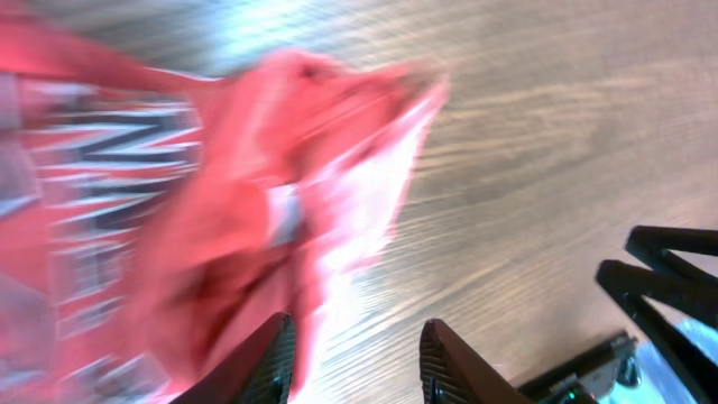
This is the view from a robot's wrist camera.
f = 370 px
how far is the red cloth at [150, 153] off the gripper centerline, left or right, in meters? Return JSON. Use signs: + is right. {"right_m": -0.083}
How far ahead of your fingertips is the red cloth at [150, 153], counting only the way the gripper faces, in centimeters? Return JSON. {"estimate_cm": 6.9}
